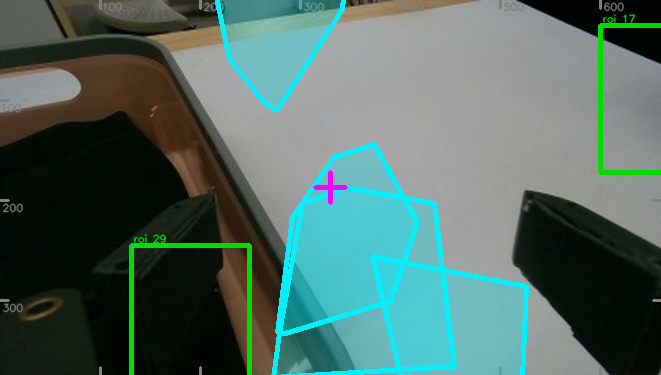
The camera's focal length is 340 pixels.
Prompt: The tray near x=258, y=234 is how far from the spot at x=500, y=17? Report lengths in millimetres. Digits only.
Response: 587

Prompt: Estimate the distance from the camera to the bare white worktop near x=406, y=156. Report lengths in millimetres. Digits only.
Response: 293

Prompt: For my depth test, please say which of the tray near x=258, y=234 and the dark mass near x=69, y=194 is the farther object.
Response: dark mass

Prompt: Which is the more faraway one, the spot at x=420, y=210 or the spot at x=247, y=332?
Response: spot at x=420, y=210

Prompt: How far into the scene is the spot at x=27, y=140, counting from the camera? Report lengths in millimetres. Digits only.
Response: 204

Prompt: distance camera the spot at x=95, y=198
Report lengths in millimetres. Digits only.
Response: 203

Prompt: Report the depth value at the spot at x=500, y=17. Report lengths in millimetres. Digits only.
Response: 540

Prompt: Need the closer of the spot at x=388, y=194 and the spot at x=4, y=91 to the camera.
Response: spot at x=388, y=194

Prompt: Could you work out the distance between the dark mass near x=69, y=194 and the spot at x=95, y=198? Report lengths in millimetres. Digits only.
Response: 13

